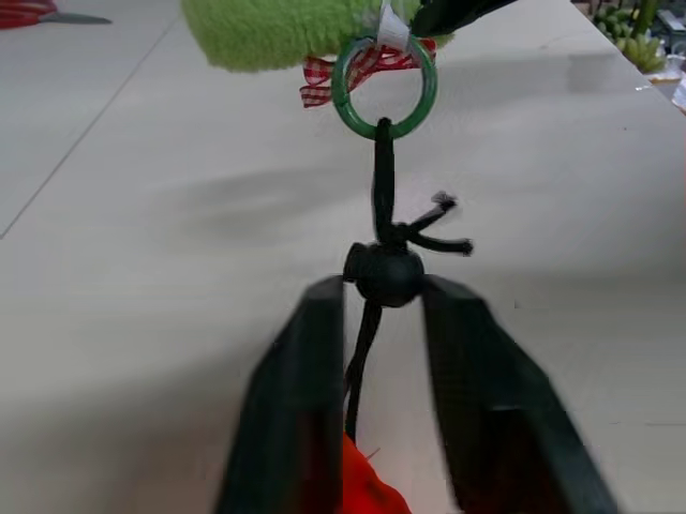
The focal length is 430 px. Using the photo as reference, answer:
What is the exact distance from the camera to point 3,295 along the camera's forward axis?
174 millimetres

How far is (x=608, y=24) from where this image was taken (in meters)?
1.107

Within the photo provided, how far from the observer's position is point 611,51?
296 mm

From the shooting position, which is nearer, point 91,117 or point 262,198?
point 262,198

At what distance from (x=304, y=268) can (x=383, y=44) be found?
8.9 centimetres

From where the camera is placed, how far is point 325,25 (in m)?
0.110

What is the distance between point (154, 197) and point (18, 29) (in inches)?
13.09

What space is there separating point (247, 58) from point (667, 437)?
0.162 m

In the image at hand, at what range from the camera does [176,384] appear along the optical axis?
138 mm

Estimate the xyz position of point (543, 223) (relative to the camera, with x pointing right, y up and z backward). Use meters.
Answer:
(0.087, 0.015, -0.182)

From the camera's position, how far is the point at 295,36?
0.111 m

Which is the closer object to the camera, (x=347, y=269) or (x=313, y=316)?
(x=313, y=316)

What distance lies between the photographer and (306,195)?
203 millimetres

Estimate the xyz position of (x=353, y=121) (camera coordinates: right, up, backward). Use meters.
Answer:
(0.003, 0.037, -0.115)

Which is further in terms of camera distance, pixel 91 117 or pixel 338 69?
pixel 91 117

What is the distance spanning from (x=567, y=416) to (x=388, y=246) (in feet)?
0.177

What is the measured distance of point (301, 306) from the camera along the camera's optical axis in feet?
0.287
